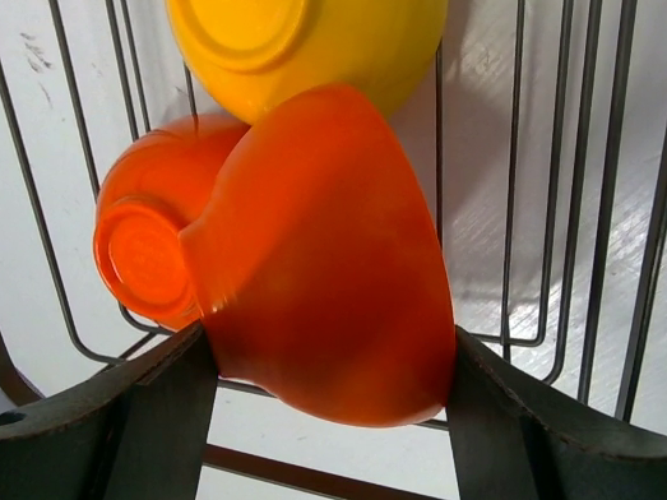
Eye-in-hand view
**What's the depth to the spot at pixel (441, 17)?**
0.183 m

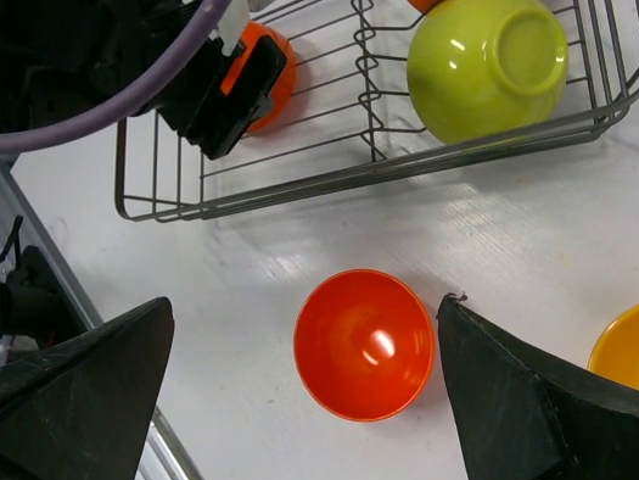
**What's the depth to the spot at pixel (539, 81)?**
0.287 m

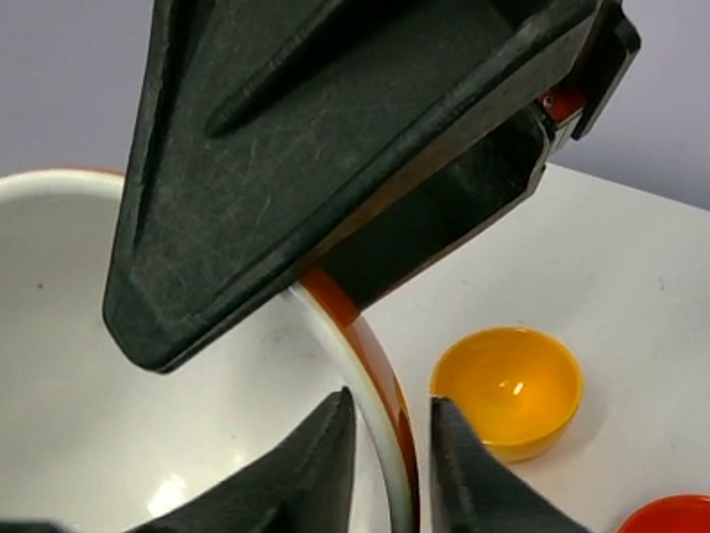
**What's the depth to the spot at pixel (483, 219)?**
0.172 m

